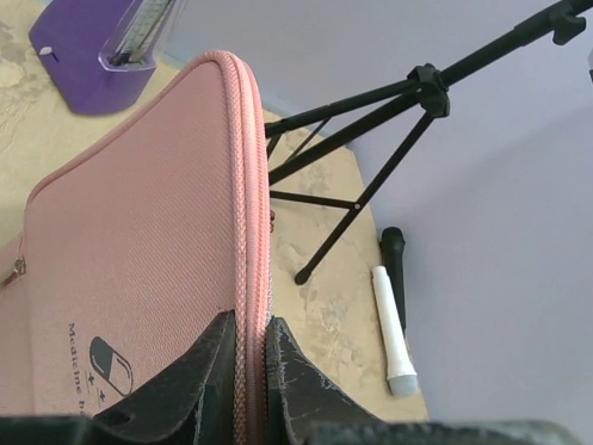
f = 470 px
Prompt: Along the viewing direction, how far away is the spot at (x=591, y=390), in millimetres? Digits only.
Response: 717

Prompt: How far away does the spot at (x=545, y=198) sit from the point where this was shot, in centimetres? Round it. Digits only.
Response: 80

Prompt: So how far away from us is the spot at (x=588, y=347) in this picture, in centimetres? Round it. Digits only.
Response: 73

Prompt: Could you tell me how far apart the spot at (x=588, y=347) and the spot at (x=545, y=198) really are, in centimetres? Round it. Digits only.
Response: 25

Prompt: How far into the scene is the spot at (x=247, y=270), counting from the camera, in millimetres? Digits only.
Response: 136

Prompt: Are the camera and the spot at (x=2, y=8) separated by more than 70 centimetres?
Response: no

